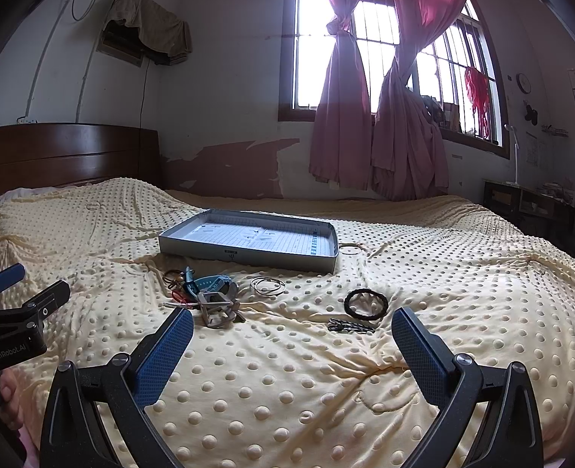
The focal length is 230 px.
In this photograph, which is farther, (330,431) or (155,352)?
(330,431)

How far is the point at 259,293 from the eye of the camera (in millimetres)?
313

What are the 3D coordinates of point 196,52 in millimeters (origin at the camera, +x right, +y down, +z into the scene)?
(-666, -1327, 1214)

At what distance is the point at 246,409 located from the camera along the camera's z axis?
0.425 feet

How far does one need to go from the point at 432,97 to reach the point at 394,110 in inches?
15.70

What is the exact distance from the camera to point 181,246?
412 mm

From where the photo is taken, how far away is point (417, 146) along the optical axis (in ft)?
3.921

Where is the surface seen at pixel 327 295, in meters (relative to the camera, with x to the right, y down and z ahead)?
(0.054, 0.083, 0.305)

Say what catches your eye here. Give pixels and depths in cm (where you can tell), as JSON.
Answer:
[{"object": "blue watch strap", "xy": [210, 282]}, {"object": "thin ring", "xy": [351, 248]}, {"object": "black bracelet", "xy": [366, 304]}, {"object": "shallow grey tray", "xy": [248, 254], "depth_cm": 39.3}, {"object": "beige watch", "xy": [215, 308], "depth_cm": 25.3}, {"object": "small dark clip", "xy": [350, 325], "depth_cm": 25.1}]

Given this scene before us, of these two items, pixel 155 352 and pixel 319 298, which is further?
pixel 319 298

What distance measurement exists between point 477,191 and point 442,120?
0.552m

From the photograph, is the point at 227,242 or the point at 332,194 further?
the point at 332,194

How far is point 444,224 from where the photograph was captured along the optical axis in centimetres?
88.7

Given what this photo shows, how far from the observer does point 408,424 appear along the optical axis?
10.9 centimetres

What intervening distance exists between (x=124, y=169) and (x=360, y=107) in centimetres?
140.7

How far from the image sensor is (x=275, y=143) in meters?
1.361

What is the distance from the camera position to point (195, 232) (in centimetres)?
54.2

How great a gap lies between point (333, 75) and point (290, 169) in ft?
2.160
